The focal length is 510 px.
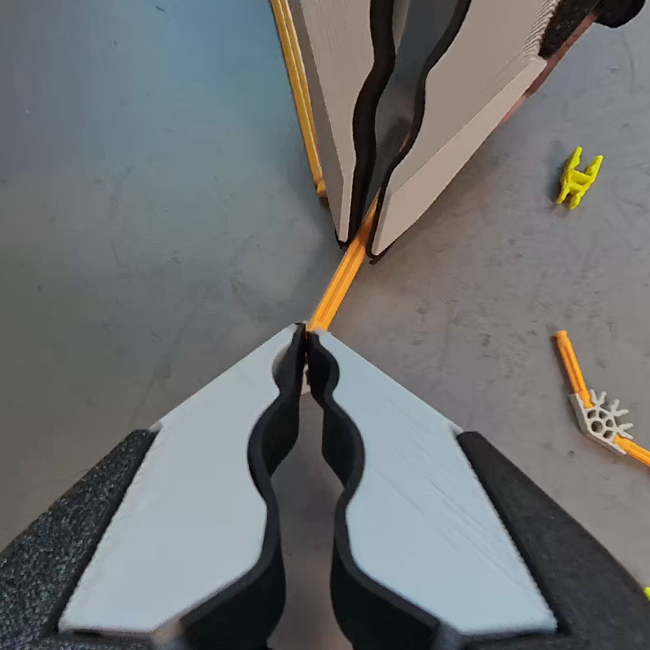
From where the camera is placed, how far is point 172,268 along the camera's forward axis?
0.169m

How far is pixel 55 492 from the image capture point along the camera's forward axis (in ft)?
0.483

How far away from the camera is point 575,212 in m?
0.183

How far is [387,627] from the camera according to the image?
6.5 centimetres

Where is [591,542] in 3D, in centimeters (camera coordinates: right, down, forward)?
(3.9, 3.2, 7.3)

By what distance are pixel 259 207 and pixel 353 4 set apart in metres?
0.063

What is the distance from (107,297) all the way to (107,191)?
0.036 m

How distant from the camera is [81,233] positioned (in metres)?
0.170

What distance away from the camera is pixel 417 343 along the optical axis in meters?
0.167

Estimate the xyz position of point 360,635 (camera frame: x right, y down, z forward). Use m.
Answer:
(0.005, 0.045, 0.069)

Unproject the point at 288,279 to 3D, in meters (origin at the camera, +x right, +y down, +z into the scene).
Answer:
(-0.012, -0.014, 0.171)

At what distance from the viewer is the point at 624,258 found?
179mm

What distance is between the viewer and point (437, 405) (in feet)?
0.531

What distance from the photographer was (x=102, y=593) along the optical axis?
6.3 centimetres
